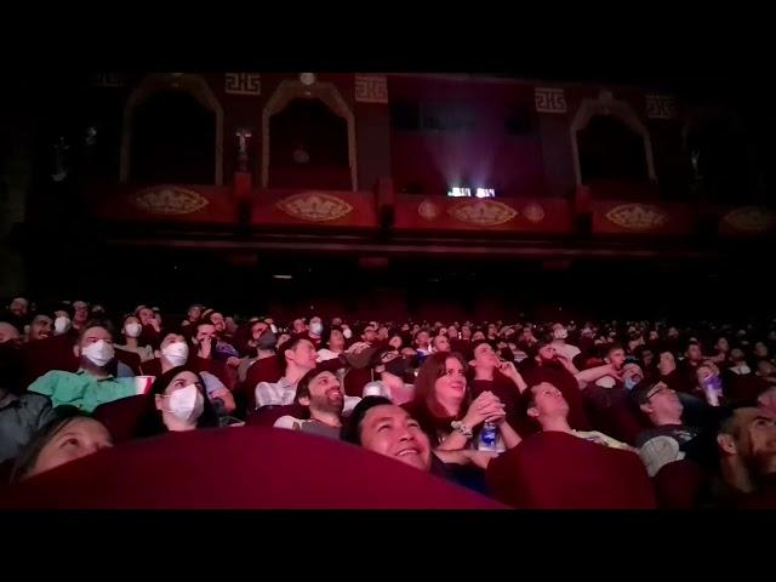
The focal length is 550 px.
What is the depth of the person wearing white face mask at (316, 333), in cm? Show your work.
Edges: (320, 316), (315, 345)
Actual size ≈ 24.6 cm
Size in the image = √((320 − 315)² + (345 − 316)²) = 29 px
Distance from the camera = focal length × actual size / size in the image = 550 × 24.6 / 29 = 466.6 cm
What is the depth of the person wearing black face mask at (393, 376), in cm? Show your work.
Edges: (386, 347), (399, 404)
Actual size ≈ 28.1 cm
Size in the image = √((399 − 386)² + (404 − 347)²) = 58 px
Distance from the camera = focal length × actual size / size in the image = 550 × 28.1 / 58 = 266.5 cm
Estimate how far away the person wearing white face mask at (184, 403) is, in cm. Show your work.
Edges: (183, 366), (183, 432)
Actual size ≈ 21.9 cm
Size in the image = 432 − 366 = 66 px
Distance from the camera = focal length × actual size / size in the image = 550 × 21.9 / 66 = 182.5 cm
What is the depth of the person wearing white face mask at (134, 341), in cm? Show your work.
Edges: (139, 319), (139, 361)
Actual size ≈ 25.1 cm
Size in the image = 361 − 319 = 42 px
Distance from the camera = focal length × actual size / size in the image = 550 × 25.1 / 42 = 328.7 cm
